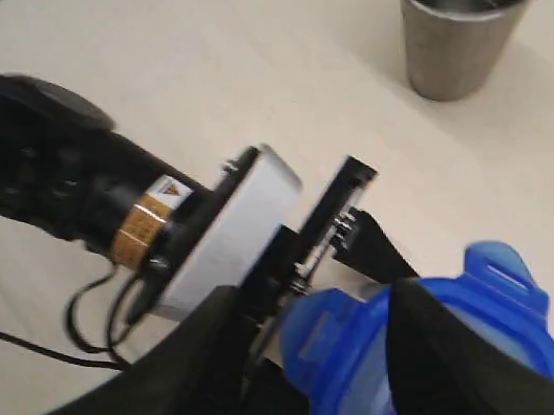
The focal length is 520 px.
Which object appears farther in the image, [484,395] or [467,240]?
[467,240]

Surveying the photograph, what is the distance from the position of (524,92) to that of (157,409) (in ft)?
1.278

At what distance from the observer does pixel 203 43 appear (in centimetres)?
45.8

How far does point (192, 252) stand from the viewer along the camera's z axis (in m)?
0.203

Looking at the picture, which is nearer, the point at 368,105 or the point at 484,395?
the point at 484,395

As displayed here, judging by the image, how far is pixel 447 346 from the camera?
3.34 inches

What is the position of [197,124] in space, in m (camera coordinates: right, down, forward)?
(-0.065, -0.069, 0.429)

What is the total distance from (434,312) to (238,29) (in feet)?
1.326

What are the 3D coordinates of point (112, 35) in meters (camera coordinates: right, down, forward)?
(-0.150, -0.159, 0.482)

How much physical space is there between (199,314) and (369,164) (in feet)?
0.999

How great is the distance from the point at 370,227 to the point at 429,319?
19.8cm

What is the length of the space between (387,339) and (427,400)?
1.08 inches

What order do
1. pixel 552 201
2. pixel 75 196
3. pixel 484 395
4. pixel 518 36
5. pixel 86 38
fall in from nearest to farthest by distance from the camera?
pixel 484 395
pixel 75 196
pixel 552 201
pixel 518 36
pixel 86 38

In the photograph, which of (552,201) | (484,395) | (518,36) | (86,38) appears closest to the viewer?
(484,395)

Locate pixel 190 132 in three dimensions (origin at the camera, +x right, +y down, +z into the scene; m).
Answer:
(-0.071, -0.062, 0.428)

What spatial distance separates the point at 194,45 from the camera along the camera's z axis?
45.9 cm

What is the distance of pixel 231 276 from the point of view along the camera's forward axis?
212 mm

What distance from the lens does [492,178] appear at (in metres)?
0.365

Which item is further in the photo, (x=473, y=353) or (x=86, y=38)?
(x=86, y=38)

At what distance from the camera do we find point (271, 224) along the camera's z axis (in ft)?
0.711

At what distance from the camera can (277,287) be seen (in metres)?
0.228

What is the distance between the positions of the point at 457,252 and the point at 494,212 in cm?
3.9

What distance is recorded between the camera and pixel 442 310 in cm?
9.8
